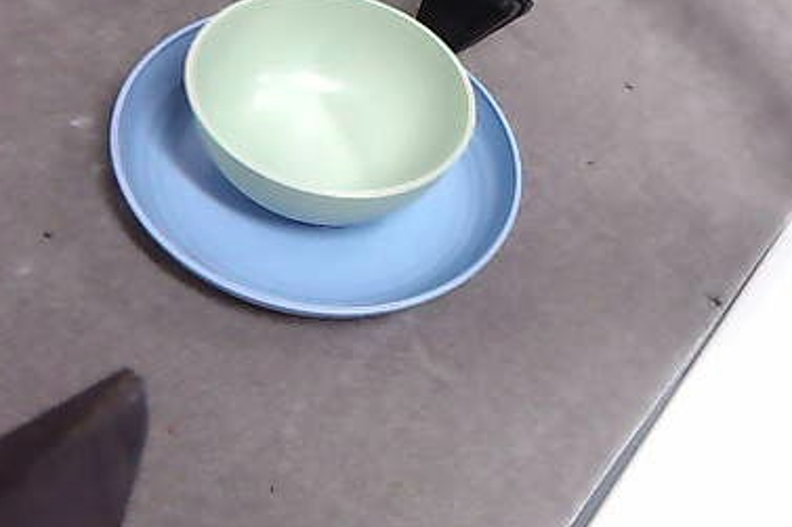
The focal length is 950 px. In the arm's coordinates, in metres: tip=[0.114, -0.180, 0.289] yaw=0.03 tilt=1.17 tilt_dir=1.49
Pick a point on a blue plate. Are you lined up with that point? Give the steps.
Blue plate: pixel (387, 265)
Going straight down, the gripper lands: below the picture
Offset right in the picture ≈ 0.004 m
Offset up in the picture ≈ 0.226 m
Picture right, in the arm's axes = (cos(yaw), sin(yaw)) = (cos(0.03), sin(0.03)) = (1.000, 0.030)
Picture up, in the arm's axes = (-sin(yaw), cos(yaw)) = (-0.030, 1.000)
Move = offset right × picture right + offset up × picture up = 0.004 × (1.000, 0.030) + 0.226 × (-0.030, 1.000) = (-0.003, 0.226) m
Target = tip + move = (0.114, -0.180) + (-0.003, 0.226) = (0.111, 0.046) m
Distance to move = √((-0.003)² + 0.226²) = 0.226 m
Lined up (within 0.02 m)? 0.226 ≥ 0.02, so no
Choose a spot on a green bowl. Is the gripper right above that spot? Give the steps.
Green bowl: pixel (330, 103)
Going straight down, the gripper lands: below the picture
Offset right in the picture ≈ -0.037 m
Offset up in the picture ≈ 0.320 m
Picture right, in the arm's axes = (cos(yaw), sin(yaw)) = (cos(0.03), sin(0.03)) = (1.000, 0.030)
Picture up, in the arm's axes = (-sin(yaw), cos(yaw)) = (-0.030, 1.000)
Move = offset right × picture right + offset up × picture up = -0.037 × (1.000, 0.030) + 0.320 × (-0.030, 1.000) = (-0.047, 0.319) m
Target = tip + move = (0.114, -0.180) + (-0.047, 0.319) = (0.067, 0.139) m
Distance to move = √((-0.047)² + 0.319²) = 0.322 m
Lined up (within 0.02 m)? 0.322 ≥ 0.02, so no
